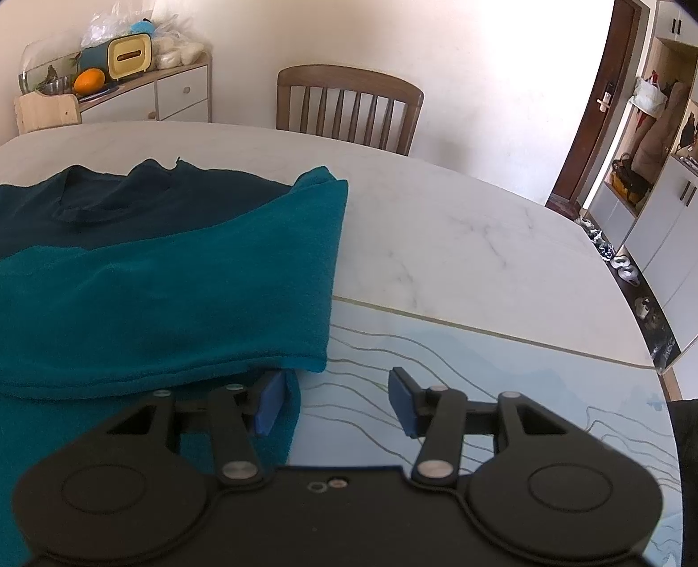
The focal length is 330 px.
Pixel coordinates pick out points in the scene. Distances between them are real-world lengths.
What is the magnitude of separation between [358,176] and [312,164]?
0.056m

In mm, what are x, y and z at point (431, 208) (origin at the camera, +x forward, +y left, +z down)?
(330, -85, -77)

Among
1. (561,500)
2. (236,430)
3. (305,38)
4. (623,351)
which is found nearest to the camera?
(561,500)

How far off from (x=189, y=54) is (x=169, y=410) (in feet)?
3.811

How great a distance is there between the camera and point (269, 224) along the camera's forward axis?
0.774 feet

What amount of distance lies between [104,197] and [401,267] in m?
0.288

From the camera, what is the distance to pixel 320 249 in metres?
0.221

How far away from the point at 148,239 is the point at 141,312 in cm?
9.9

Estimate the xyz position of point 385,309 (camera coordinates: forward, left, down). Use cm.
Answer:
(21.8, -2.4, 1.7)

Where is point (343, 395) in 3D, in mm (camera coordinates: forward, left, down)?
(167, 3, 58)

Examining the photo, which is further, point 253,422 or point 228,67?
point 228,67

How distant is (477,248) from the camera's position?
29.2cm

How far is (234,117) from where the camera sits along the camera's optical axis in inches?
41.33

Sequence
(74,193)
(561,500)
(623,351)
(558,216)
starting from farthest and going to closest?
1. (558,216)
2. (74,193)
3. (623,351)
4. (561,500)

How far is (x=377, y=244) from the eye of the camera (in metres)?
0.269

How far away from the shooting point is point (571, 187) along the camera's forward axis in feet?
7.726

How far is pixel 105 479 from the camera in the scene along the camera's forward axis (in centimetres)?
4.3

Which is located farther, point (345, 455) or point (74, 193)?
point (74, 193)

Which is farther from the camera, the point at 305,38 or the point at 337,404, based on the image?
the point at 305,38

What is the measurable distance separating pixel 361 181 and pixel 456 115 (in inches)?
31.45

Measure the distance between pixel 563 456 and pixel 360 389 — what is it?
12.8 cm

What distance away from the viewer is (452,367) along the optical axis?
0.631ft

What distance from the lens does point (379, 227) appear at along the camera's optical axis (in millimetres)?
287
